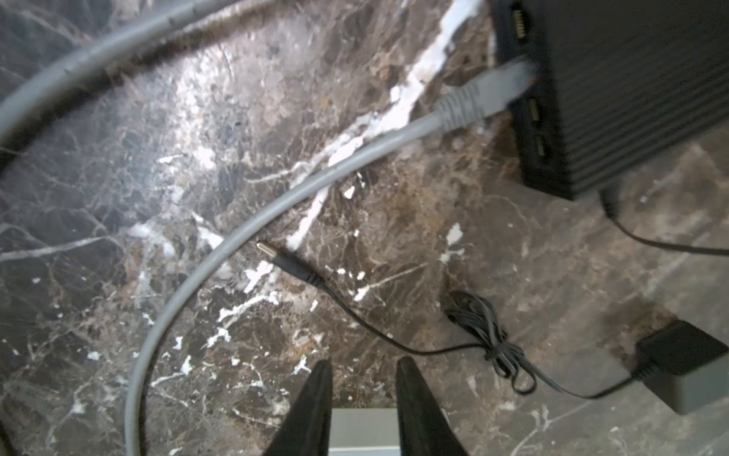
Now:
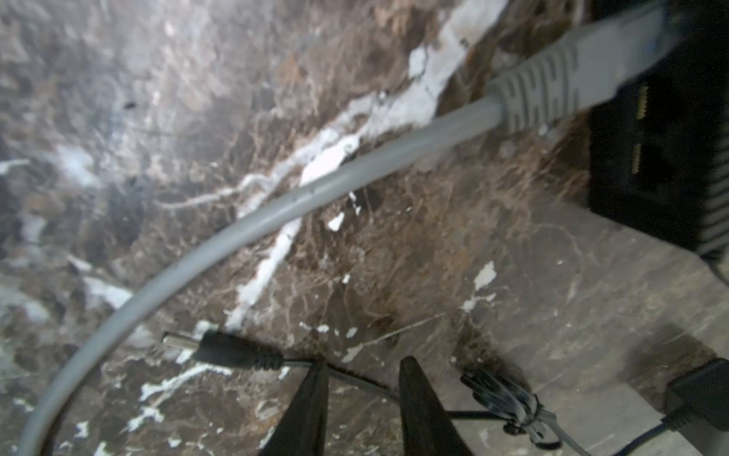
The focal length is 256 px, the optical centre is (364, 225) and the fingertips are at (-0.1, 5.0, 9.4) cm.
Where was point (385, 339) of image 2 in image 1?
[385, 282]
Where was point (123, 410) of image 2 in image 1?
[205, 328]
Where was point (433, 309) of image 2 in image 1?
[418, 259]
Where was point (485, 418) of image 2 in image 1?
[466, 349]
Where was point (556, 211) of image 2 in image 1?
[500, 186]
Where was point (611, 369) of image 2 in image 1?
[575, 325]
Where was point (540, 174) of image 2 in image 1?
[483, 160]
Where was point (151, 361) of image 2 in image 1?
[228, 290]
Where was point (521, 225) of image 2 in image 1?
[475, 196]
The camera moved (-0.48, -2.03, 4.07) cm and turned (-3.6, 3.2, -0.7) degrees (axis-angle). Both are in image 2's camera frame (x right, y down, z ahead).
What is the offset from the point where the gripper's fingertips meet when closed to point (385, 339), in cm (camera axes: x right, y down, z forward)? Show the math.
In image 1: (385, 282)
Lens distortion: small
With the camera's turn undone = (385, 282) rotated by (3.6, -3.2, 0.7) degrees = (370, 265)
Shift in y = 265 - 339 = -74 px
Pixels from centre = 265 - 225 = 40 px
Depth = (focal length * move down - pixels from centre * move ahead) / shift = (256 * (-2.03) - 40 * 4.07) / (-74) = (-519.68 - 162.8) / (-74) = -682.48 / (-74) = 9.2 cm
Right of the camera ≈ 0.7 cm
Down from the camera ≈ 3.8 cm
From the fingertips = (right, down, depth) - fingertips = (0.7, 3.8, 9.2) - (-0.1, 5.0, 9.4) = (0.8, -1.2, -0.2) cm
If I closed now, would that point be between the fingertips? maybe
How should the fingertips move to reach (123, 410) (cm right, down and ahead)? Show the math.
In image 1: (205, 328)
Lens distortion: small
With the camera's turn undone = (205, 328) rotated by (3.6, -3.2, 0.7) degrees = (187, 311)
Shift in y = 311 - 410 = -99 px
Pixels from centre = 311 - 225 = 86 px
Depth = (focal length * move down - pixels from centre * move ahead) / shift = (256 * (-2.03) - 86 * 4.07) / (-99) = (-519.68 - 350.02) / (-99) = -869.7 / (-99) = 8.8 cm
Right of the camera ≈ -8.3 cm
Down from the camera ≈ 6.0 cm
From the fingertips = (right, down, depth) - fingertips = (-8.3, 6.0, 8.8) - (-0.1, 5.0, 9.4) = (-8.2, 1.0, -0.6) cm
If I closed now, would that point be between the fingertips? no
